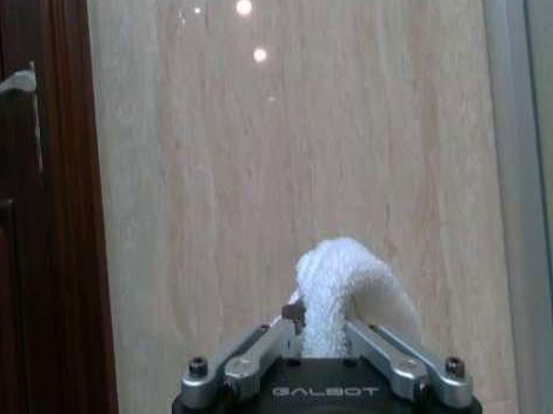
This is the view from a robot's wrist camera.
Prompt: Depth reading at point 487,268?
1: 207.8 centimeters 2: 21.1 centimeters 3: 97.0 centimeters 4: 45.2 centimeters
Response: 4

Prompt: Work out how far point 444,378 is from the camera's viewpoint.
1: 52.9 centimeters 2: 108.4 centimeters 3: 12.6 centimeters 4: 25.8 centimeters
Response: 3

Prompt: distance from point 487,268 to point 444,378?
1: 38.3 centimeters 2: 73.6 centimeters
Response: 1

